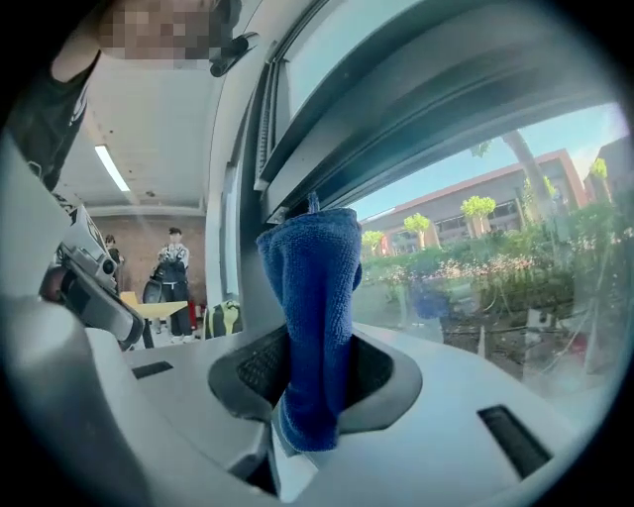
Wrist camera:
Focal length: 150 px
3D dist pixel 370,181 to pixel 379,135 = 7 cm.
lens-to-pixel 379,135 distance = 11 cm.
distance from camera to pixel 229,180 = 192 cm.
